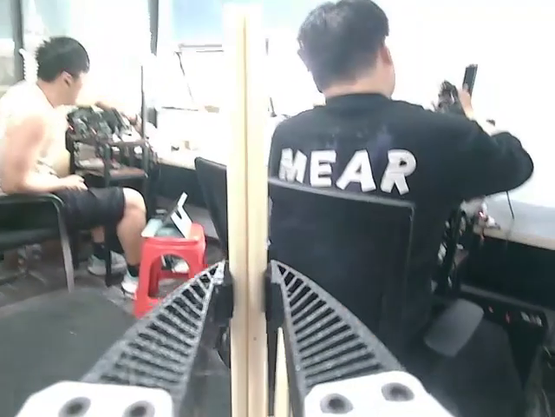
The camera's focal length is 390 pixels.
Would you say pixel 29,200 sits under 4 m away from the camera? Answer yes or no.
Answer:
yes
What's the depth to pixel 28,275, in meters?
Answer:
1.93 m
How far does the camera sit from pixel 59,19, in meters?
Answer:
2.65 m
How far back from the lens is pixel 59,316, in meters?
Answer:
0.59 m
